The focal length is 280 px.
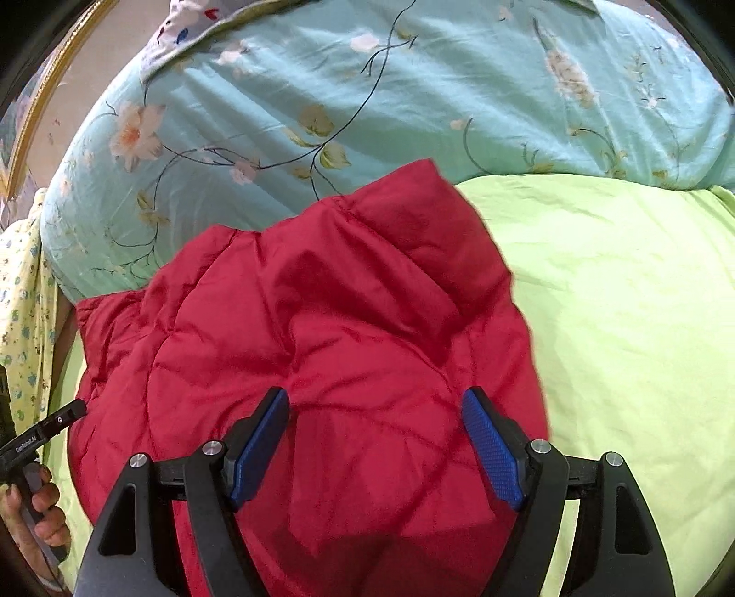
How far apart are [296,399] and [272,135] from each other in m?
0.27

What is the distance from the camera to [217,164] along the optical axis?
0.26 meters

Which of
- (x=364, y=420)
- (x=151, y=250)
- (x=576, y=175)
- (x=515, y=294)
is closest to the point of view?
(x=364, y=420)

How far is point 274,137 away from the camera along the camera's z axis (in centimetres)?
24.6

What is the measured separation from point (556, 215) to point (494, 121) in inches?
4.67

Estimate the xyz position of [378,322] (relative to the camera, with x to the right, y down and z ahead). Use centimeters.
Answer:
(0.3, 0.4, 13.1)

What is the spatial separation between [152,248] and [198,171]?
0.16 meters

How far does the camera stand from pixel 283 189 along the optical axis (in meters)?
0.29

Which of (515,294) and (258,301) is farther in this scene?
(515,294)

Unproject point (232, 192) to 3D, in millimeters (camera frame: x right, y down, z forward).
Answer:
(-168, -148, 289)

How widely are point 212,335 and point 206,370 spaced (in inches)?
0.74

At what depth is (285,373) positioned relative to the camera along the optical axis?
0.423ft

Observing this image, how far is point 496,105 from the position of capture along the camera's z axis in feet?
0.71

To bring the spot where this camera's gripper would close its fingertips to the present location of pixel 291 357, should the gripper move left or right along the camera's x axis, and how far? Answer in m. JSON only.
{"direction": "left", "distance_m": 0.039}

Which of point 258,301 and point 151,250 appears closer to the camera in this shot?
point 258,301

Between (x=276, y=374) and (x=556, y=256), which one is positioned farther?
(x=556, y=256)

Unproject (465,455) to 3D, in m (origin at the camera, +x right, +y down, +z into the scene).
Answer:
(0.038, 0.057, 0.101)

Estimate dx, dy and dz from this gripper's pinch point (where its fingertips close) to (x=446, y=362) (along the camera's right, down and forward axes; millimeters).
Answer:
(34, -14, 0)

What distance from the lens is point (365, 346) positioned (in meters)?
0.13

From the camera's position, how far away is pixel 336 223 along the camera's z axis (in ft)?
0.43

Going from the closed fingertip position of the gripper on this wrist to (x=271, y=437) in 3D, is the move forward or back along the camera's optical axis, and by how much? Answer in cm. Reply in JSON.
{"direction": "back", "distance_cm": 3.8}

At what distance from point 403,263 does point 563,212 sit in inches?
8.68

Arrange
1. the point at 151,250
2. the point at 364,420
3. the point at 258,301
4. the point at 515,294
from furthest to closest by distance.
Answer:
the point at 151,250
the point at 515,294
the point at 258,301
the point at 364,420

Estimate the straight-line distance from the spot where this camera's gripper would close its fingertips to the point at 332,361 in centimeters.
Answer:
2.5

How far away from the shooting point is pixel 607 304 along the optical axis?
0.540 ft

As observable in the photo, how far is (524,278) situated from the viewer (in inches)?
8.07

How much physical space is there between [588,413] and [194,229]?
1.509 ft
